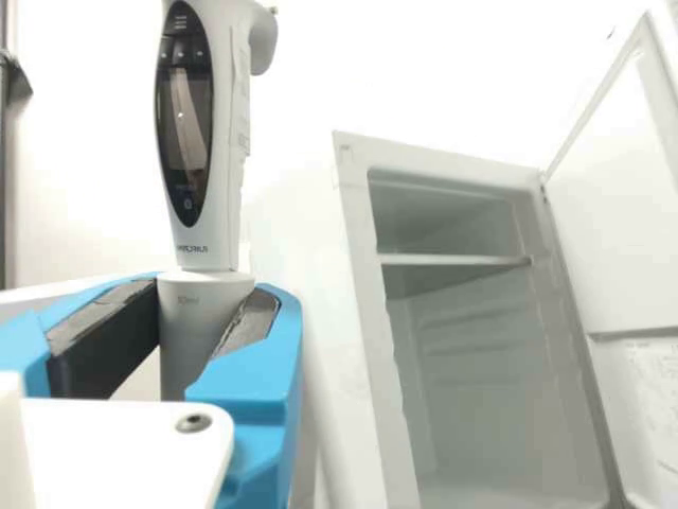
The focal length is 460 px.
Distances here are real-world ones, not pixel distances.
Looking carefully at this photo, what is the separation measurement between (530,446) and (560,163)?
0.358 metres

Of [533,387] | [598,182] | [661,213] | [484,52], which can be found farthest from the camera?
[484,52]

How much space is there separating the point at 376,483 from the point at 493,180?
0.354 m

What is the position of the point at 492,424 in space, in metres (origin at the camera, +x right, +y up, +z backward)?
(0.207, -0.238, -0.648)

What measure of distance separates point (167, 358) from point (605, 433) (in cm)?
56.5

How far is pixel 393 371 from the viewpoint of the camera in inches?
15.59

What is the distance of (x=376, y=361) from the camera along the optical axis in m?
0.389

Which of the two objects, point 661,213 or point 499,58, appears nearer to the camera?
point 661,213

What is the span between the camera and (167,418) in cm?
6.8

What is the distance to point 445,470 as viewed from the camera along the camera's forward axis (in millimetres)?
711

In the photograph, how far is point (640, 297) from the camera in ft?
1.289

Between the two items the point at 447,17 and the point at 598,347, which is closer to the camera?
the point at 598,347

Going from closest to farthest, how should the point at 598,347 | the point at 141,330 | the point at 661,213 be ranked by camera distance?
the point at 141,330 → the point at 661,213 → the point at 598,347

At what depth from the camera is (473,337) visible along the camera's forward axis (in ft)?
2.219

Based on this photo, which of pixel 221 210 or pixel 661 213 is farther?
pixel 661 213

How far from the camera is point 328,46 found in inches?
39.08

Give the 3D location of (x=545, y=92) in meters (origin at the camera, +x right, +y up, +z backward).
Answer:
(0.269, 0.215, -0.622)

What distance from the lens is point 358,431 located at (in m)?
0.392

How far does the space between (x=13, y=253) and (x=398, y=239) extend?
1058 millimetres

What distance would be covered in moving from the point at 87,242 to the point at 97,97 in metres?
0.404

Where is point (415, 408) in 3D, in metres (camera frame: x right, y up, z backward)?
(0.116, -0.249, -0.744)

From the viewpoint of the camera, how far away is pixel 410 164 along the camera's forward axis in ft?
1.542

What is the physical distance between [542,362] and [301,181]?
381 mm
